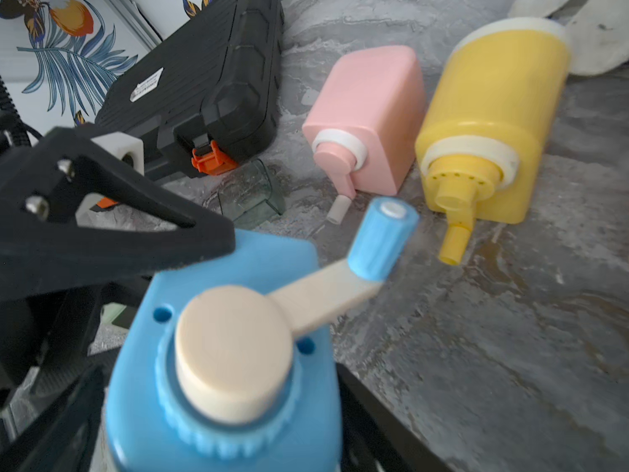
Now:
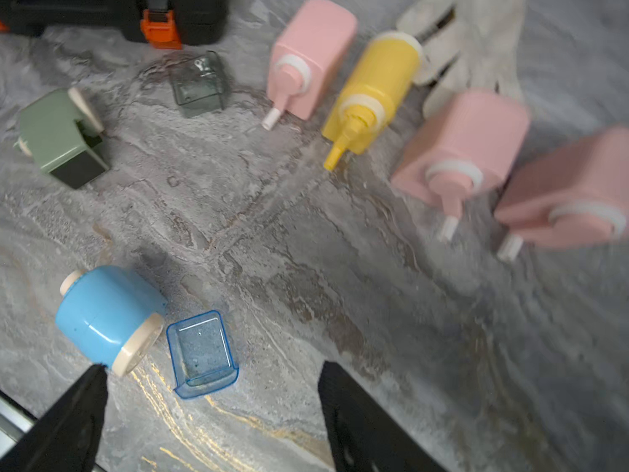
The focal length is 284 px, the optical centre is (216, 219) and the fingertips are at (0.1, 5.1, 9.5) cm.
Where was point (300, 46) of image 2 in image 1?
[334, 117]
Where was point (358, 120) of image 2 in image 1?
[457, 178]
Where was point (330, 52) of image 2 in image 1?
[379, 105]
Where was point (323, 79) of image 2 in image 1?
[383, 139]
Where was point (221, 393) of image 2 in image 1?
out of view
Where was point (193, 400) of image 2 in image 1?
out of view
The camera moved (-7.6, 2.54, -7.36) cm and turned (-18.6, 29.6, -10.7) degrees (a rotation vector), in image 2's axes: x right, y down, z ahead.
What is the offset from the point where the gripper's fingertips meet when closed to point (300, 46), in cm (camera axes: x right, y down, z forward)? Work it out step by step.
Same point in image 1: (334, 117)
Lens distortion: small
With the camera's turn undone = (334, 117) rotated by (18.6, -29.6, 10.7) degrees = (214, 24)
Shift in x = 214 - 300 = -86 px
Pixels from centre = 214 - 216 = -2 px
Depth = (focal length · move right - pixels from centre · move ahead) / shift = (284 · (-7.6) - (-2) · (-7.36)) / (-86) = (-2158.4 - 14.72) / (-86) = -2173.12 / (-86) = 25.3 cm
Right of the camera ≈ 7.5 cm
Down from the camera ≈ -14.4 cm
From the fingertips = (right, down, depth) - fingertips = (7.5, -14.4, 25.3) - (0.1, 5.1, 9.5) = (7.4, -19.5, 15.8) cm
Between the fingers? no
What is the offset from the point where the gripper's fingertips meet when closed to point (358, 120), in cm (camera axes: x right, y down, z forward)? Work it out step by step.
Same point in image 1: (457, 178)
Lens distortion: small
With the camera's turn undone = (457, 178) rotated by (18.6, -29.6, 10.7) degrees = (288, 124)
Shift in x = 288 - 358 = -70 px
Pixels from centre = 288 - 216 = 72 px
Depth = (focal length · move right - pixels from centre · move ahead) / shift = (284 · (-7.6) - 72 · (-7.36)) / (-70) = (-2158.4 - (-529.92)) / (-70) = -1628.48 / (-70) = 23.3 cm
Right of the camera ≈ 11.7 cm
Down from the camera ≈ -7.6 cm
From the fingertips = (right, down, depth) - fingertips = (11.7, -7.6, 23.3) - (0.1, 5.1, 9.5) = (11.6, -12.7, 13.8) cm
Between the fingers? no
